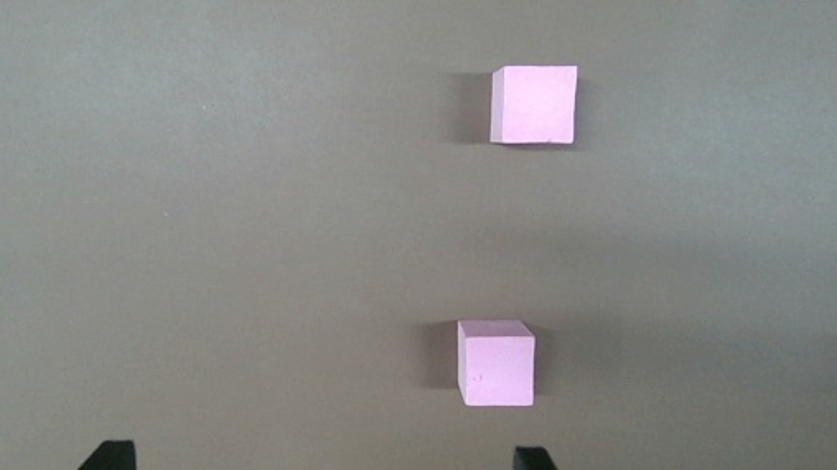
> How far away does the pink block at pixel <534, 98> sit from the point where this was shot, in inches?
20.8 inches
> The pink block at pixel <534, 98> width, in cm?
6.8 centimetres
